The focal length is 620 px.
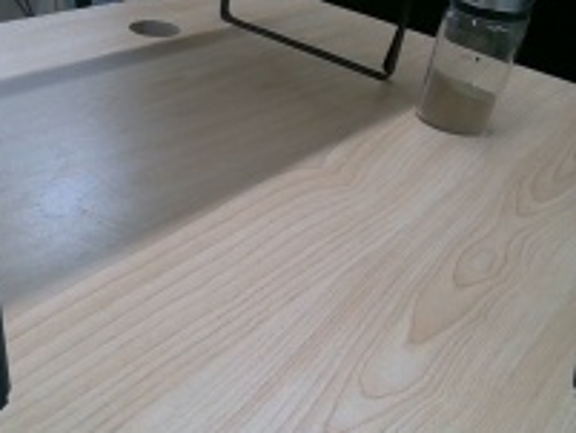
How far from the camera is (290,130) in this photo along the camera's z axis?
0.508m

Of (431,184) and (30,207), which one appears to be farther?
(431,184)

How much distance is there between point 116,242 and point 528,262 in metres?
0.249

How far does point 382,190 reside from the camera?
1.456 feet

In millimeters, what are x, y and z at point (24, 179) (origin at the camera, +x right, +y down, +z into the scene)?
(-170, -24, 388)

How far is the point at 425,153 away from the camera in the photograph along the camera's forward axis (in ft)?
1.679

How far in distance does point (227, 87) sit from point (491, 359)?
35.1cm

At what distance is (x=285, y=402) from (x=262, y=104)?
0.331 m

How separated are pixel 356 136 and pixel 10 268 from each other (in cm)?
30.0

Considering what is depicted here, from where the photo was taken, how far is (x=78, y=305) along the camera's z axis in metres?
0.294

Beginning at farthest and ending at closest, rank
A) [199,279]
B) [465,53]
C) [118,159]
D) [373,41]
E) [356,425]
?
[373,41]
[465,53]
[118,159]
[199,279]
[356,425]

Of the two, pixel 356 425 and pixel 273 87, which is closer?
pixel 356 425

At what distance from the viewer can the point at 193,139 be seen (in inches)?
18.43

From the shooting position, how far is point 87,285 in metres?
0.308

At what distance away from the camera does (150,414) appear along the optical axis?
0.811ft

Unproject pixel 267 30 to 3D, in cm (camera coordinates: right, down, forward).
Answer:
(-2.5, -21.2, 72.3)

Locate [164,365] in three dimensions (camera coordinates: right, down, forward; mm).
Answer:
(-55, 66, 270)

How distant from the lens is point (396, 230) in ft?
1.320

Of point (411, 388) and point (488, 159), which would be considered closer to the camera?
point (411, 388)

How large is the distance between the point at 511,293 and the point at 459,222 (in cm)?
7.5

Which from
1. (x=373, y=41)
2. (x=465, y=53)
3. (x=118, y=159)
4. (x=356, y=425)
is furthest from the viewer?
(x=373, y=41)

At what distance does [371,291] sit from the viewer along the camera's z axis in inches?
13.54

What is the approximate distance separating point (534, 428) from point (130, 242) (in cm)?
22.1
